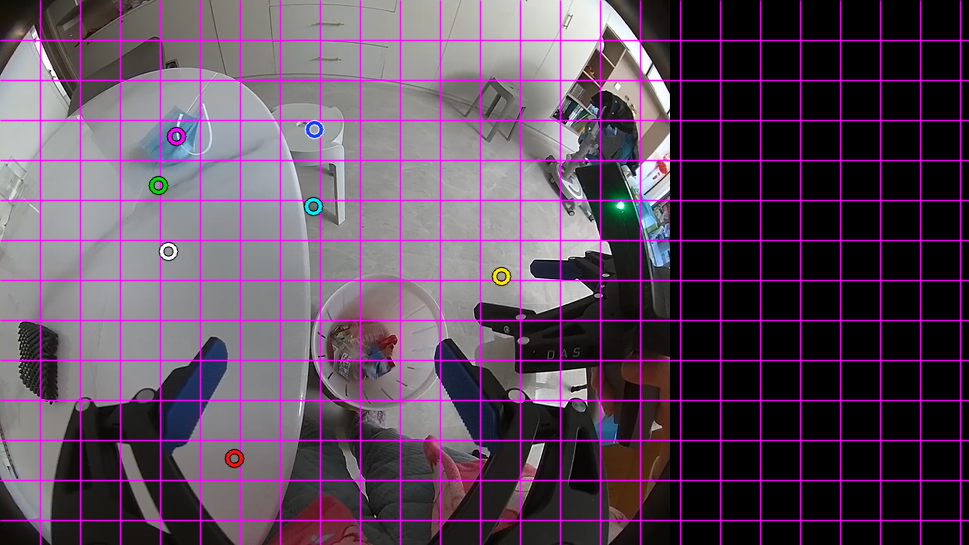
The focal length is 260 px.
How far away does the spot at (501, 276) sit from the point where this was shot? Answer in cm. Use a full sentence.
Seen from the camera, the spot at (501, 276) lies at a depth of 104.2 cm.
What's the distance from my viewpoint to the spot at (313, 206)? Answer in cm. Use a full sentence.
The distance from the camera to the spot at (313, 206) is 111.5 cm.
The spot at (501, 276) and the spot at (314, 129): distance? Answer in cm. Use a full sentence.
Measured in 3D, the distance from the spot at (501, 276) to the spot at (314, 129) is 104.0 cm.
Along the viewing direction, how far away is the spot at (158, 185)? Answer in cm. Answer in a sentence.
The distance from the camera to the spot at (158, 185) comes out to 26.6 cm.
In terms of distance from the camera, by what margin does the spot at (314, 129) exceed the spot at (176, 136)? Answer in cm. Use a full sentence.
Behind the spot at (176, 136), at a greater camera distance, sits the spot at (314, 129), by 50.0 cm.
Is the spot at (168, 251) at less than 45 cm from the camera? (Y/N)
Y.
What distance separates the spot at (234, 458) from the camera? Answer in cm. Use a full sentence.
From the lens, the spot at (234, 458) is about 17.5 cm away.
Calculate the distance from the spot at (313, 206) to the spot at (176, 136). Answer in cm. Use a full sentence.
Measured point to point, the spot at (313, 206) and the spot at (176, 136) are 90.6 cm apart.
